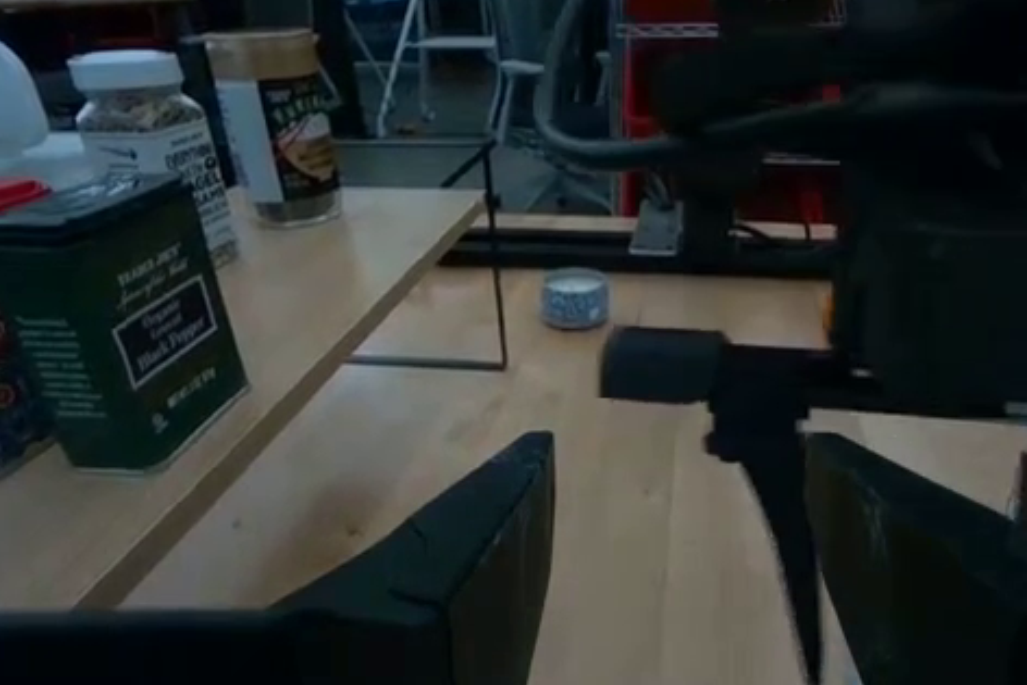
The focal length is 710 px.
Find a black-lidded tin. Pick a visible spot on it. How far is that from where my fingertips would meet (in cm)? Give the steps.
Where the fingertips would meet: at (683, 467), depth ~ 11.0 cm
Black-lidded tin: at (94, 257), depth ~ 19.7 cm
Forward = object depth - fingertip depth = 19.7 - 11.0 = 8.7 cm
Right of the fingertips ~ -15.8 cm
Down from the fingertips ~ -4.4 cm
Distance = sqrt(forward**2 + right**2 + down**2) = sqrt(8.7**2 + (-15.8)**2 + (-4.4)**2) = 18.6 cm
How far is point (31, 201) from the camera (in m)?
0.208
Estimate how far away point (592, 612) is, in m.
0.358
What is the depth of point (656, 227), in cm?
83.0
